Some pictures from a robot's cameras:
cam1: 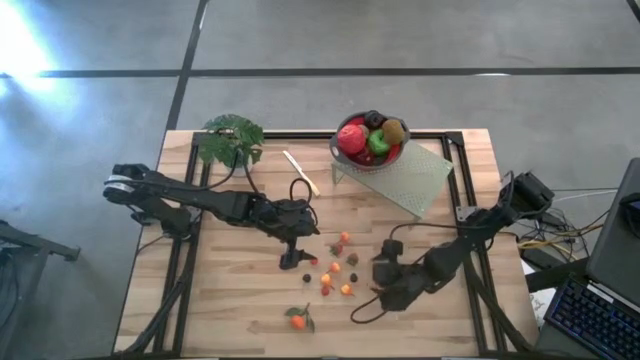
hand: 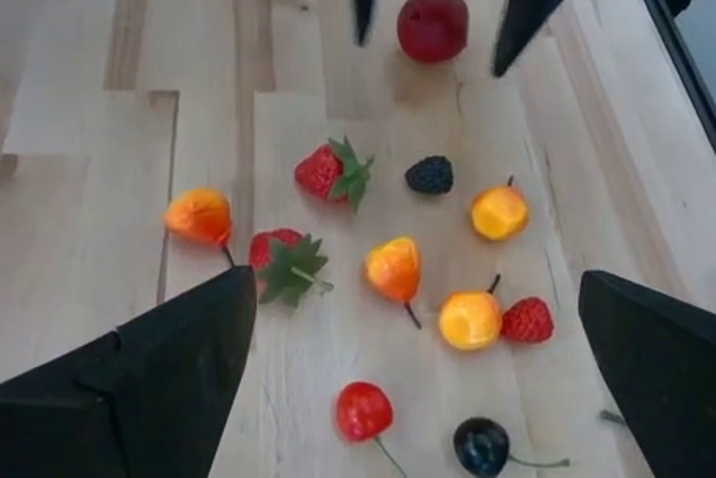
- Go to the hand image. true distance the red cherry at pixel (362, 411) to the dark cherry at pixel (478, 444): 0.05 metres.
